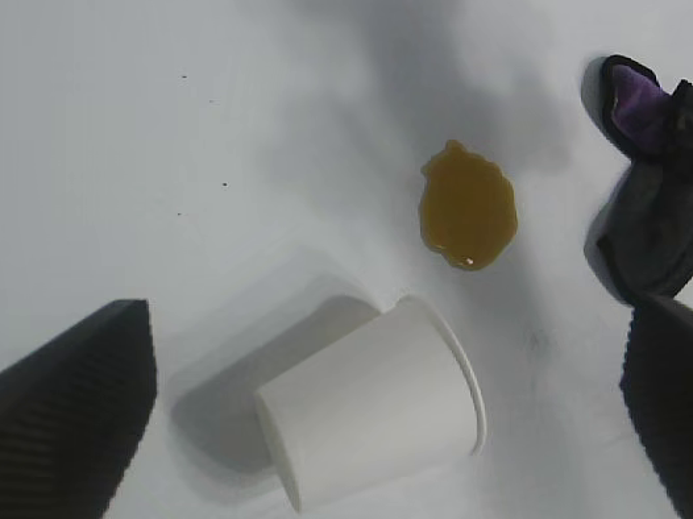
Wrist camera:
the stain or the cup in front: The cup
the stain breadth: 66mm
camera-to-rag distance: 413mm
the cup seen at (369,402) / the stain seen at (469,208) distance: 132mm
